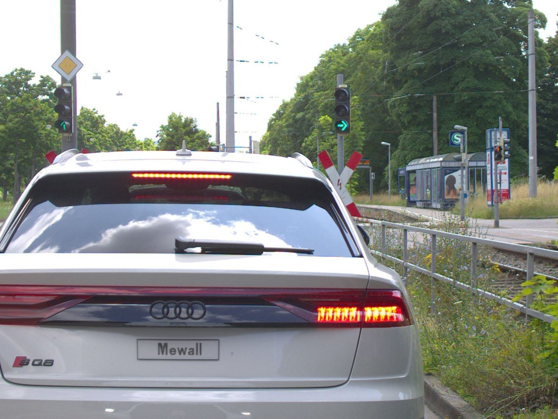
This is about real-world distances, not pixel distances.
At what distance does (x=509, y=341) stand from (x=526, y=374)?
0.23 metres

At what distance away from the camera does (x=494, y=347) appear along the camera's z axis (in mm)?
8421

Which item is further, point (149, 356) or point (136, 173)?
point (136, 173)

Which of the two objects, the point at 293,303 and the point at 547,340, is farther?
the point at 547,340

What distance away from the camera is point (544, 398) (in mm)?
7794

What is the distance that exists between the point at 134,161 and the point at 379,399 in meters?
1.54

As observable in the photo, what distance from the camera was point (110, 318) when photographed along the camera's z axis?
4.59m

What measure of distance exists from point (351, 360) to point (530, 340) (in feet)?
13.2

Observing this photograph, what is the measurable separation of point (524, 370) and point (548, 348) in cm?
41

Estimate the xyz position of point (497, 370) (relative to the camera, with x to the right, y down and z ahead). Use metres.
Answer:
(1.38, 1.00, 8.04)

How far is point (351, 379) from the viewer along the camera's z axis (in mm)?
4579

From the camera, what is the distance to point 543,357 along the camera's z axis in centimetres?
787

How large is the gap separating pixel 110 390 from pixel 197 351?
336 millimetres

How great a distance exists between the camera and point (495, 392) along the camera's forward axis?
8158 millimetres

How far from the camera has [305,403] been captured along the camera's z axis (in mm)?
4509

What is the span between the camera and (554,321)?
8.06 m

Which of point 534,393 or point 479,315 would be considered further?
point 479,315

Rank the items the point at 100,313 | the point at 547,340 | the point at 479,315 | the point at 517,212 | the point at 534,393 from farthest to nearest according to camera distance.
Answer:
1. the point at 517,212
2. the point at 479,315
3. the point at 547,340
4. the point at 534,393
5. the point at 100,313

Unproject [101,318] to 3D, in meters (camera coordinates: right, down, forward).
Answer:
(-0.64, 0.39, 4.58)

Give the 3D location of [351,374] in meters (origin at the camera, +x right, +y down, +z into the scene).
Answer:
(0.26, 0.59, 4.59)

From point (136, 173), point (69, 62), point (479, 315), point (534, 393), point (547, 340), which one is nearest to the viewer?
point (136, 173)

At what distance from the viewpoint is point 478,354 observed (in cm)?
789

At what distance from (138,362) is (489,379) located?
12.6 ft
